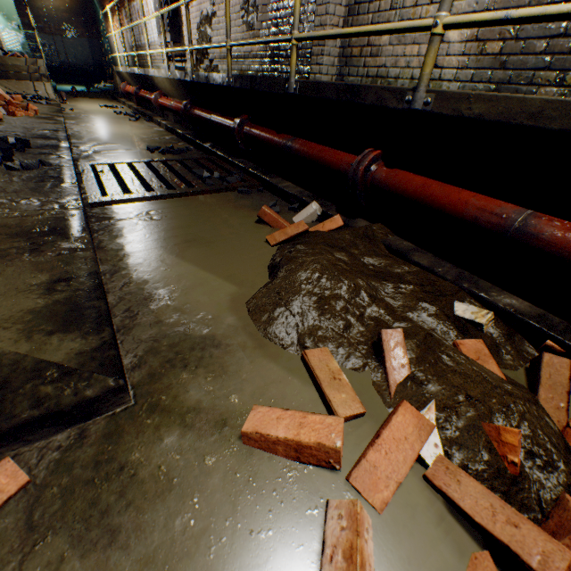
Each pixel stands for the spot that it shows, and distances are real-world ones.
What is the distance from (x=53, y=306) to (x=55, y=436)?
0.54 m

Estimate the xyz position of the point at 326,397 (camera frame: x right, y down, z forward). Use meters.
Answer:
(0.15, 0.41, 1.04)

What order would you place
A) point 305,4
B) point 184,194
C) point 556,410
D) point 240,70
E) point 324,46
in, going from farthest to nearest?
point 240,70
point 305,4
point 324,46
point 184,194
point 556,410

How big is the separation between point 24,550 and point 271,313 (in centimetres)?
101

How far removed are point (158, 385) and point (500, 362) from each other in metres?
1.46

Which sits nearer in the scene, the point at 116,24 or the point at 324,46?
the point at 324,46

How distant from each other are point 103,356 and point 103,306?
302 millimetres

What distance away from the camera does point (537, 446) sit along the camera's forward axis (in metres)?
0.86

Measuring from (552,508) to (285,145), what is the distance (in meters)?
2.83

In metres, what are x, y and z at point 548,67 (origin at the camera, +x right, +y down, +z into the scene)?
(1.93, -1.60, 2.09)

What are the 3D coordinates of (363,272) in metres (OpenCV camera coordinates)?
(0.45, -0.08, 1.66)

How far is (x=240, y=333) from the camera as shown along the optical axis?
1324mm

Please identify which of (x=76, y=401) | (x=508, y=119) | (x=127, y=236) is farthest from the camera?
(x=127, y=236)

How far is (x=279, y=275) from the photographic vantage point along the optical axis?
164 centimetres

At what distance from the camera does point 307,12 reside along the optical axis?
3.80 m

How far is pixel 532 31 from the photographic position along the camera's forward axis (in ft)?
6.93

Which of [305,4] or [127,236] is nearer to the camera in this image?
[127,236]

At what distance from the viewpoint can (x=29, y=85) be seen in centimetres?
750

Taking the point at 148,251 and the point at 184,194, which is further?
the point at 184,194

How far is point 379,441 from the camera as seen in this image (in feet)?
2.92

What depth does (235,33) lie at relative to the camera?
17.5ft

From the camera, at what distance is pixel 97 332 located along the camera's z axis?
110 centimetres

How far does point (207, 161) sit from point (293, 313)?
3.22 metres
